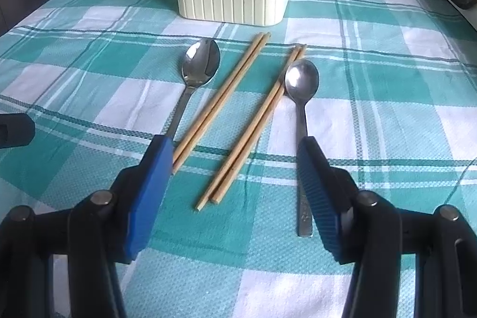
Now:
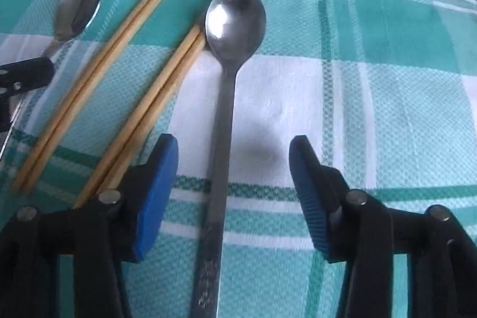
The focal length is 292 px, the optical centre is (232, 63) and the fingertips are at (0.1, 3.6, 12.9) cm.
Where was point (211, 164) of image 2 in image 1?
[298, 150]
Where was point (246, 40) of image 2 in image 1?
[309, 88]
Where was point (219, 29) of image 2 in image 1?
[294, 82]
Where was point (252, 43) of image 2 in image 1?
[312, 91]
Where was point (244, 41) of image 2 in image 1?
[308, 89]
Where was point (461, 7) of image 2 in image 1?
[437, 67]
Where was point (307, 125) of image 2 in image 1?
[345, 132]
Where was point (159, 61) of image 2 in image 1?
[257, 100]
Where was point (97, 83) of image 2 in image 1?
[219, 111]
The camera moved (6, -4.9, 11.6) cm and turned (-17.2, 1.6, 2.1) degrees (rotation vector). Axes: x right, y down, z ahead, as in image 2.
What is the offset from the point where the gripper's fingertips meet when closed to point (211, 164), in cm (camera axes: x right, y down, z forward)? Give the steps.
In image 1: (298, 150)
Lens distortion: small
Corrected for the turn = (298, 150) rotated by (17.2, -1.6, -2.1) degrees = (288, 57)
Parallax in y = 57 - 164 = -107 px
Pixels from centre = 57 - 63 = -6 px
Depth = (focal length * move down - pixels from centre * move ahead) / parallax = (292 * (-4.9) - (-6) * 11.6) / (-107) = (-1430.8 - (-69.6)) / (-107) = -1361.2 / (-107) = 12.7 cm
Right of the camera ≈ -0.9 cm
Down from the camera ≈ 4.6 cm
Offset = (right, down, depth) - fingertips = (-0.9, 4.6, 12.7) - (0.1, 3.6, 12.9) = (-1.0, 1.0, -0.2) cm
Between the fingers? yes
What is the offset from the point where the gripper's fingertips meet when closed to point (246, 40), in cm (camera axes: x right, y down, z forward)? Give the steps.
In image 1: (309, 88)
Lens distortion: too large to triangulate
Depth by eye ≈ 16.4 cm
Right of the camera = (x - centre x) * depth / focal length = (246 - 232) * 16.4 / 292 = 0.8 cm
Down from the camera = (y - centre y) * depth / focal length = (40 - 63) * 16.4 / 292 = -1.3 cm
Offset = (right, down, depth) - fingertips = (0.8, -1.3, 16.4) - (0.1, 3.6, 12.9) = (0.7, -4.9, 3.5) cm
Between the fingers? no
